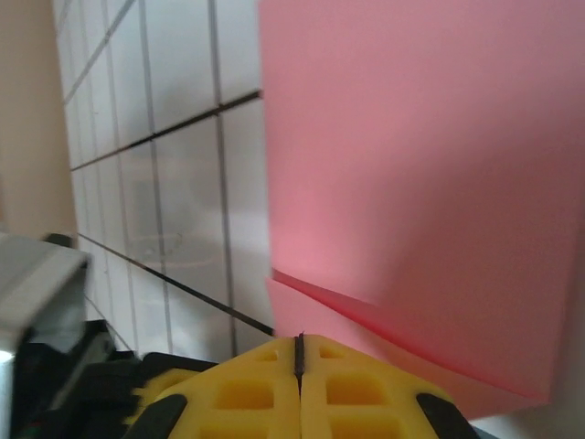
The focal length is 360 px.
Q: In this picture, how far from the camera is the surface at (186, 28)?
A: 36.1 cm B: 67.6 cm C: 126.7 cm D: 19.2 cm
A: D
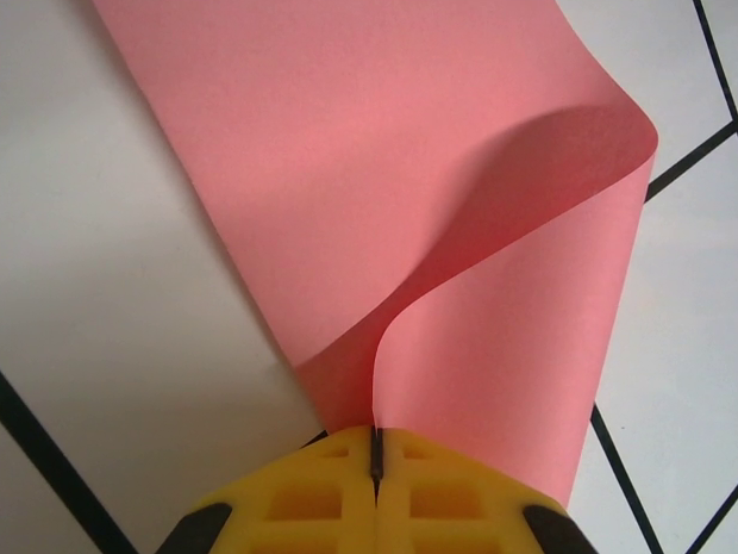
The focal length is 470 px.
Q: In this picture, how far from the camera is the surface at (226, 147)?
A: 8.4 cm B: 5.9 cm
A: A
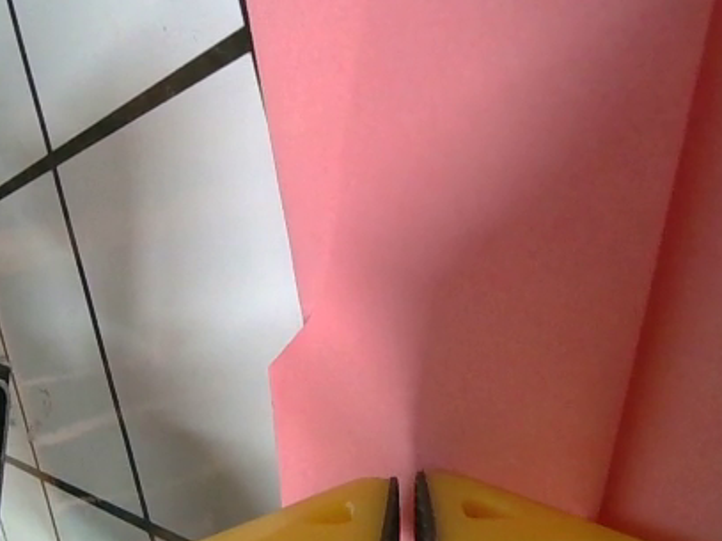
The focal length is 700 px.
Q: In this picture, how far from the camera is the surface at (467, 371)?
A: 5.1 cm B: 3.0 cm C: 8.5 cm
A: C
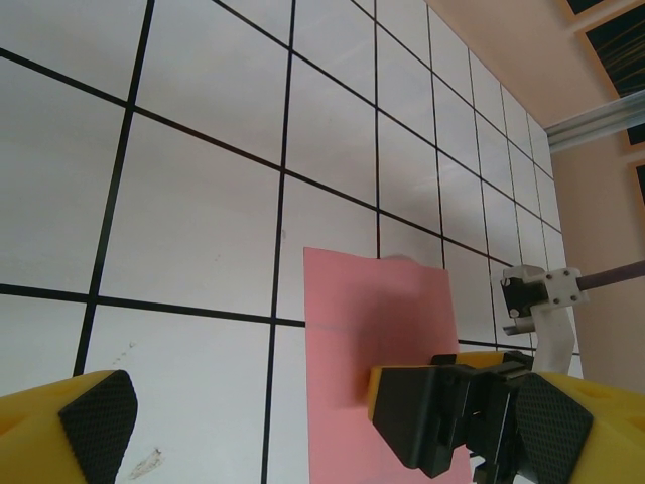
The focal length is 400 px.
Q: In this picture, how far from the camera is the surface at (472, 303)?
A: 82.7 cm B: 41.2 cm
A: B
